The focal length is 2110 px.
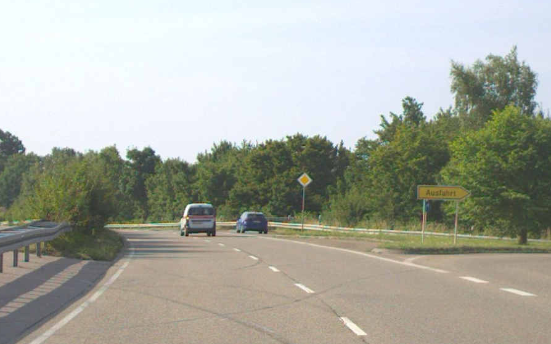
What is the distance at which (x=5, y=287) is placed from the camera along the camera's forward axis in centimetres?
3367

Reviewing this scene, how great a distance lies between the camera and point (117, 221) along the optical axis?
2755 inches

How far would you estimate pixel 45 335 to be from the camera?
78.5ft

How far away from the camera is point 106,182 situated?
70.9 meters

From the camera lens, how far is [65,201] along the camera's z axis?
62.7 m

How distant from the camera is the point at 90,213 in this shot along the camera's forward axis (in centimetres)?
6279
